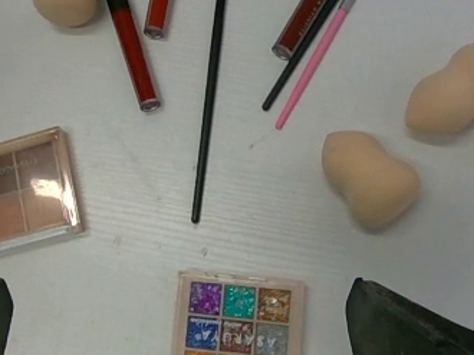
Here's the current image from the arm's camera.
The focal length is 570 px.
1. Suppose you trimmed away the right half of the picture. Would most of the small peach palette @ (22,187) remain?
Yes
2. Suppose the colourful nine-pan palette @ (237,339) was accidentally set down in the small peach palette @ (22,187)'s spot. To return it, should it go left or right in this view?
Right
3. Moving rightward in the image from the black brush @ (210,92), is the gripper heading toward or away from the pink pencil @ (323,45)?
Toward
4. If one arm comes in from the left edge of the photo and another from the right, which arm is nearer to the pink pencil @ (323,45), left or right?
Right
